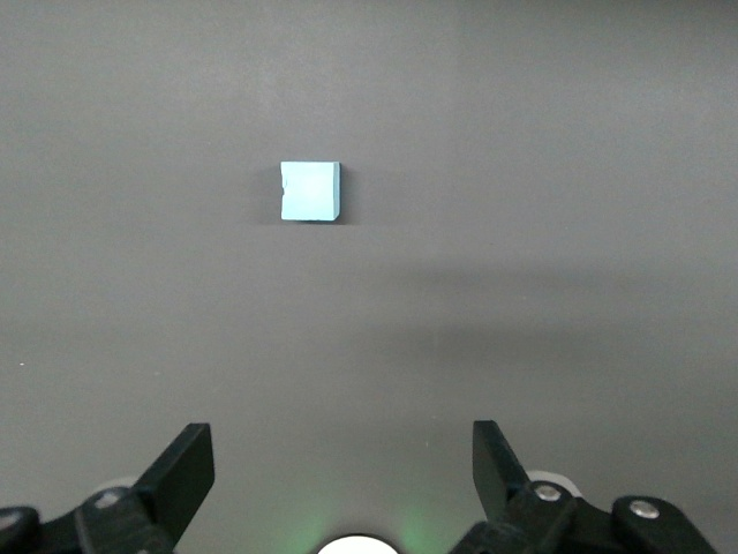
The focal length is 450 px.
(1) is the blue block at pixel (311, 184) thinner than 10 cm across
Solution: yes
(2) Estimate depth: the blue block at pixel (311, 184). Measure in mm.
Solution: 489 mm, roughly.
